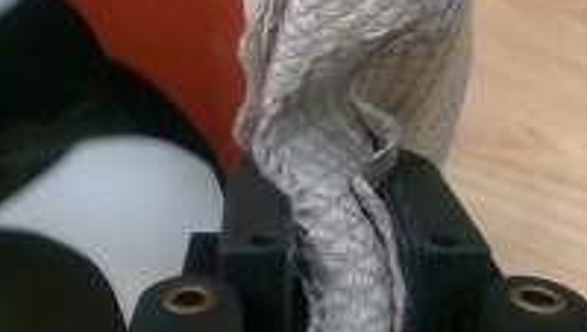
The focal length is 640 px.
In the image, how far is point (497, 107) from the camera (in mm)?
186

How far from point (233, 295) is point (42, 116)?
4.7 cm

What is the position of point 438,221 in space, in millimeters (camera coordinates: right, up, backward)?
(19, -7, -83)

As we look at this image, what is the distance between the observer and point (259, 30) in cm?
8.8

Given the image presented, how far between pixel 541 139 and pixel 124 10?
0.127 meters

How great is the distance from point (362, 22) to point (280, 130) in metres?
0.019

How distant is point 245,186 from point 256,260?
1.7 centimetres

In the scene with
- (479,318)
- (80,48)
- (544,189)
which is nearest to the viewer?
(479,318)

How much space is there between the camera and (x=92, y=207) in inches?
4.27

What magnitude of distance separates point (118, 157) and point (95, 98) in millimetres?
12

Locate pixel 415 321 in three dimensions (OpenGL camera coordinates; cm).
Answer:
(1.5, -1.9, -7.9)

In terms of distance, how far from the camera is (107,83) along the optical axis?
3.94 inches

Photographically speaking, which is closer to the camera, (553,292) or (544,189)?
(553,292)

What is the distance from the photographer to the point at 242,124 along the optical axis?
0.093 meters

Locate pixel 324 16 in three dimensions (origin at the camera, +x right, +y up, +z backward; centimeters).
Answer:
(0.4, 2.0, -8.5)

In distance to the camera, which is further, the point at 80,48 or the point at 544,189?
the point at 544,189

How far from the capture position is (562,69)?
19.5 centimetres

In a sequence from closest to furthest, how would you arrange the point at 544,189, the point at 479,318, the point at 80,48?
the point at 479,318
the point at 80,48
the point at 544,189

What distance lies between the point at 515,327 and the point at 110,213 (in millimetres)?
71

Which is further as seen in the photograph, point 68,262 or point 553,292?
point 68,262

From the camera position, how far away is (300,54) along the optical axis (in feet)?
0.284

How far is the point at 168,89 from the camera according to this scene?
0.336 feet

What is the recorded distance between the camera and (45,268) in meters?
0.110
